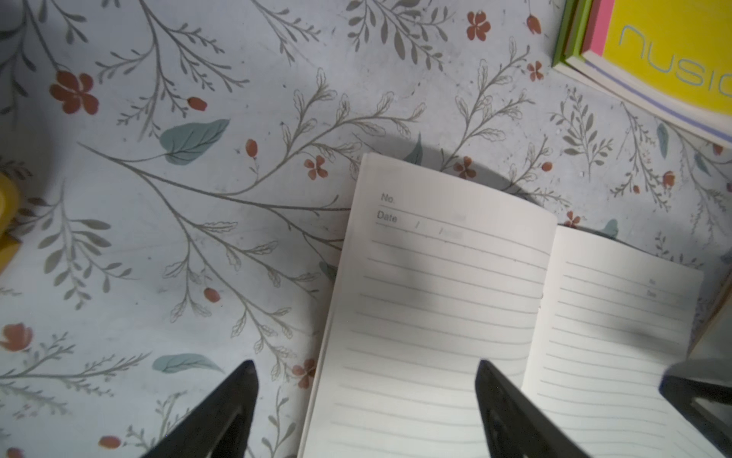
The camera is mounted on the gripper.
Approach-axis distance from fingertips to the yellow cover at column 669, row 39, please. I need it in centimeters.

12

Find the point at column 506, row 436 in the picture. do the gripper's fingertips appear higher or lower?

higher

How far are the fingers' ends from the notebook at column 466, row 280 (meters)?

0.06

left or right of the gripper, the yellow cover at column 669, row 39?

right

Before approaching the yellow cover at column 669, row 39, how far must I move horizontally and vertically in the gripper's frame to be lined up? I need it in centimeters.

18 right, 11 up

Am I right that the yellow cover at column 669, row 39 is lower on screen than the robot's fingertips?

no

